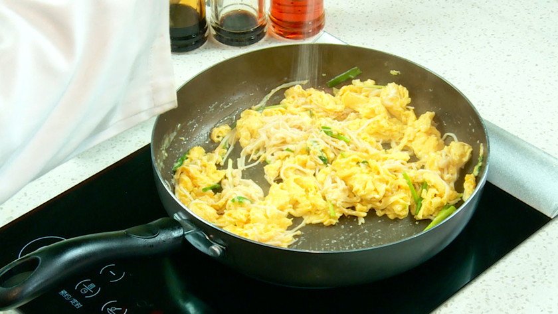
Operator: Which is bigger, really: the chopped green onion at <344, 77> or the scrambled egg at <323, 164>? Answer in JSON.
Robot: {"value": "scrambled egg"}
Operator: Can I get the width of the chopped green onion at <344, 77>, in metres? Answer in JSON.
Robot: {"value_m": 0.007}
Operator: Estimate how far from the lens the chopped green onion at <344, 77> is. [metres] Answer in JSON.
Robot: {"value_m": 0.680}
